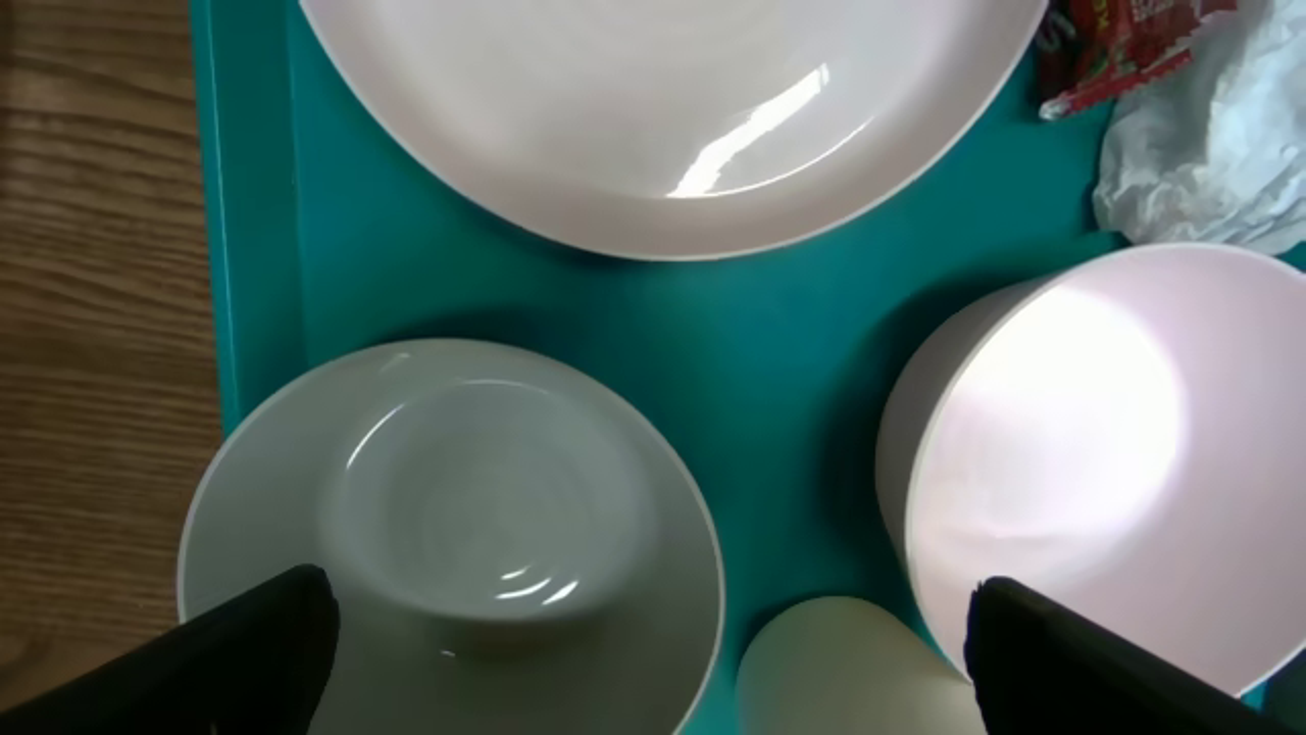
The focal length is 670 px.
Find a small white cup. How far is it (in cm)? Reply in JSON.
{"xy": [847, 674], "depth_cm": 15.9}
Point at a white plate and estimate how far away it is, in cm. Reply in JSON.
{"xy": [674, 103], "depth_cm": 17.3}
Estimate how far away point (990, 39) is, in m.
0.16
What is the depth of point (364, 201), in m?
0.17
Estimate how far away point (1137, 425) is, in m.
0.20
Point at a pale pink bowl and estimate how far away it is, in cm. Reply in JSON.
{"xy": [1104, 450], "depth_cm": 19.8}
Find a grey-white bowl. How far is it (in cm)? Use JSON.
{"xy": [451, 533], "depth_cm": 18.9}
